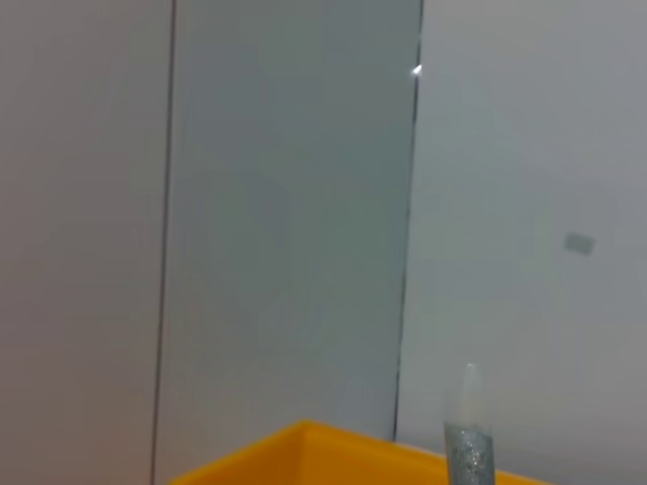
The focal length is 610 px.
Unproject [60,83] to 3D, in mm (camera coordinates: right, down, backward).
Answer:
(-149, -95, -362)

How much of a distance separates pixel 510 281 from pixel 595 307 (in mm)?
98

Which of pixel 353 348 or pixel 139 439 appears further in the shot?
pixel 353 348

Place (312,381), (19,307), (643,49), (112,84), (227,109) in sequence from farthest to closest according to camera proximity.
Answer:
(643,49)
(312,381)
(227,109)
(112,84)
(19,307)

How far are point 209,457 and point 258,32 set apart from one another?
34.6 centimetres

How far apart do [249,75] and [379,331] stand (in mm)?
356

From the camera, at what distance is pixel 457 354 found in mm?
767

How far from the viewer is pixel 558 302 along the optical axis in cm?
73.0

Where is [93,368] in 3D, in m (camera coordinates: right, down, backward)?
(-0.141, 0.078, -0.393)

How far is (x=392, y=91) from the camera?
0.724m

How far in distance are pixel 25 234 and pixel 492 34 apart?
0.599 meters

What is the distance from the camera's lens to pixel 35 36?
34.8 cm

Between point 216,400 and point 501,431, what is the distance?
0.414 meters

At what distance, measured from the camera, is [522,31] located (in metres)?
0.735

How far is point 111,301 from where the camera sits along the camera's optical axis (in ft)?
1.316

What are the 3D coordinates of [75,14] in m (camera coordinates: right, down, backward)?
(-0.143, -0.137, -0.368)

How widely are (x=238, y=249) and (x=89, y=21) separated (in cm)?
20.1

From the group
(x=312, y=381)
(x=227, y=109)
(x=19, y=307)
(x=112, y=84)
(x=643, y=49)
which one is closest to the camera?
(x=19, y=307)

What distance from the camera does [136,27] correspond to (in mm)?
407

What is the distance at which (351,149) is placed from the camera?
0.649 m

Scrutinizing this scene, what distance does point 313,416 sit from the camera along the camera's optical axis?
61.2 centimetres

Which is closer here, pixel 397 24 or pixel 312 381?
pixel 312 381

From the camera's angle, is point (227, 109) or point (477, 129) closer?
point (227, 109)
